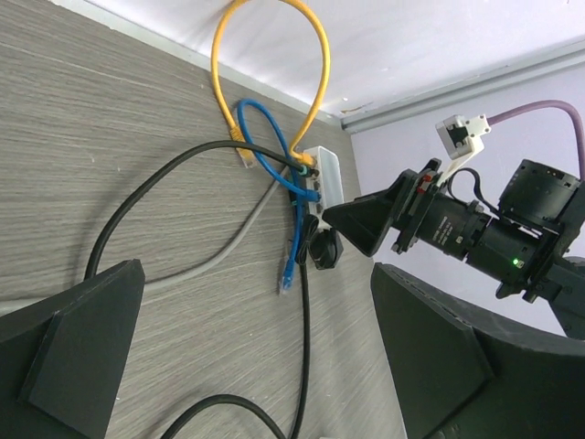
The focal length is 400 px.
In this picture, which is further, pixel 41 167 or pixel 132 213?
pixel 132 213

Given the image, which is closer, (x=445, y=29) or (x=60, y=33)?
(x=60, y=33)

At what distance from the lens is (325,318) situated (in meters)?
0.529

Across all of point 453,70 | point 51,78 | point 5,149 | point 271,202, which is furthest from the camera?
point 453,70

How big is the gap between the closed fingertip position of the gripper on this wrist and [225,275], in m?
0.219

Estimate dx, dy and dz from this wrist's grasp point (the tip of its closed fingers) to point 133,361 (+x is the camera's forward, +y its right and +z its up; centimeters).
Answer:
(10.9, -9.3, -7.7)

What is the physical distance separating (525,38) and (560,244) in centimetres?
33.5

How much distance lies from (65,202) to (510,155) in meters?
0.695

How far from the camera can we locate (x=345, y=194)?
0.693 meters

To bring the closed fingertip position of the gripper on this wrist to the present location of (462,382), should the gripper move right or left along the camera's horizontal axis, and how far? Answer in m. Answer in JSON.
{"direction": "right", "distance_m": 0.050}

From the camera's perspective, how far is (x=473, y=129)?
39.9cm

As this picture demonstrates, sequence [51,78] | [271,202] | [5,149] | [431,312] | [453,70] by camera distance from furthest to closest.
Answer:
1. [453,70]
2. [271,202]
3. [51,78]
4. [5,149]
5. [431,312]

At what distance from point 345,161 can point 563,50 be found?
0.365m

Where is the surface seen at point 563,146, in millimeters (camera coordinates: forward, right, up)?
(664, 435, 117)

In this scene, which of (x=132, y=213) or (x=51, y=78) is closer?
(x=51, y=78)

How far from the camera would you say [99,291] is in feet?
0.350

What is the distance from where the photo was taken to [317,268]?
53.3 cm

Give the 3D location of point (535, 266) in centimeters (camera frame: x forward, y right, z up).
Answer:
(39.3, 23.1, -4.5)

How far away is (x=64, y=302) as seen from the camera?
0.095 m

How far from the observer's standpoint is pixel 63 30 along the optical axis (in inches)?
10.04

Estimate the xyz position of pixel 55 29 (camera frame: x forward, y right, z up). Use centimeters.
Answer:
(25.0, -15.8, 12.6)

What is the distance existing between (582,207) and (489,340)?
1.244 ft

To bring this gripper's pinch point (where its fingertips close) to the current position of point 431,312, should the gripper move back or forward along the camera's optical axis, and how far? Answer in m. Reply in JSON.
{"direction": "back", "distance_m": 0.049}

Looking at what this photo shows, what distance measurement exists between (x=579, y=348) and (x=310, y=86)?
1.770 ft

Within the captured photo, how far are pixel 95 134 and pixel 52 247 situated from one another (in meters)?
0.086

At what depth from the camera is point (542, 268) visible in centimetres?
38.8

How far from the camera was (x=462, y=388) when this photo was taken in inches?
3.37
